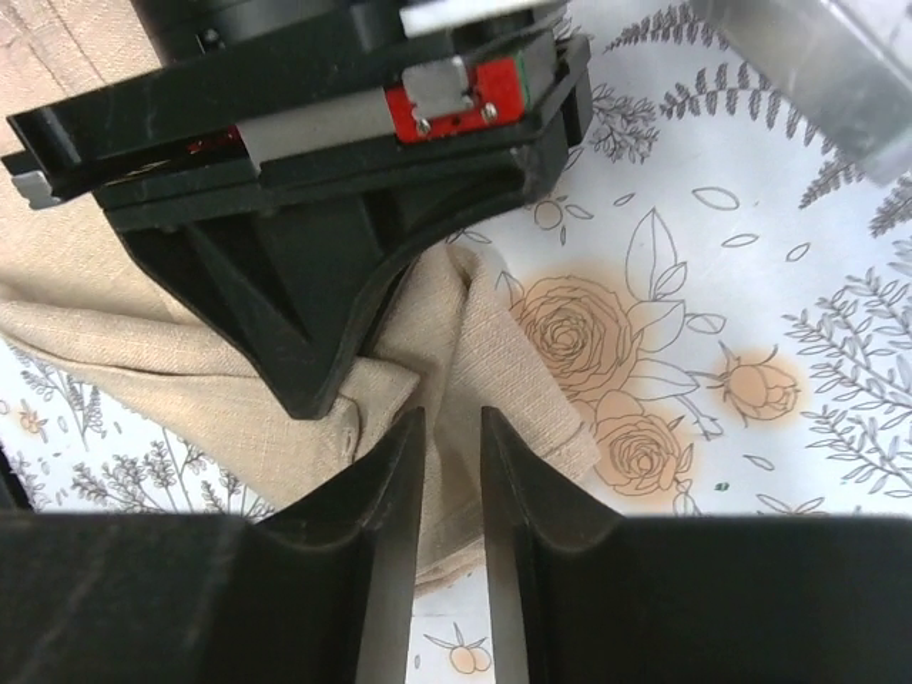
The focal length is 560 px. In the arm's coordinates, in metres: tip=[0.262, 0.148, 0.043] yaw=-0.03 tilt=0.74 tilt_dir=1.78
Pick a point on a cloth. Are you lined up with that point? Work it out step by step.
Cloth: at (67, 291)
Where the gripper would land, going straight down: (461, 408)
Error right in the image ~ -0.158 m
Error up in the image ~ 0.030 m
Image right, in the arm's axes = (cos(yaw), sin(yaw)) = (cos(-0.03), sin(-0.03)) = (1.000, -0.030)
Image up, in the arm's axes = (-sin(yaw), cos(yaw)) = (0.030, 1.000)
Move = error right * image right + error up * image up = -0.158 * (1.000, -0.030) + 0.030 * (0.030, 1.000) = (-0.157, 0.035) m
New position = tip + move = (0.262, 0.148) + (-0.157, 0.035) = (0.105, 0.183) m
Length of the move = sqrt((-0.157)**2 + 0.035**2) = 0.161 m
Lined up (within 0.02 m)? 0.161 >= 0.02, so no
